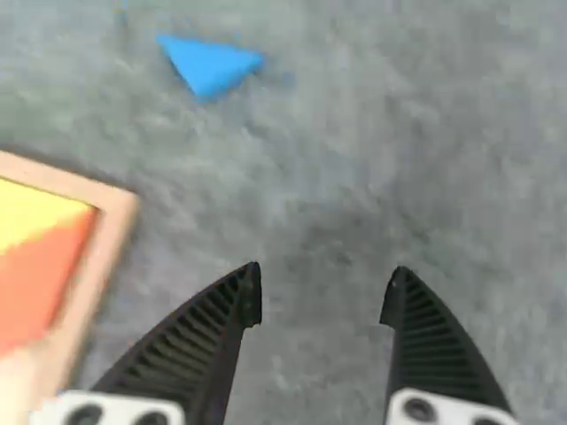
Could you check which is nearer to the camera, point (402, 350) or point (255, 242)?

point (402, 350)

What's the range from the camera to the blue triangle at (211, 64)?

16.8 cm

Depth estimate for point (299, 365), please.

16.4 cm

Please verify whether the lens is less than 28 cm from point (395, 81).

yes

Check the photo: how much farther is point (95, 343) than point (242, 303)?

4.5 cm

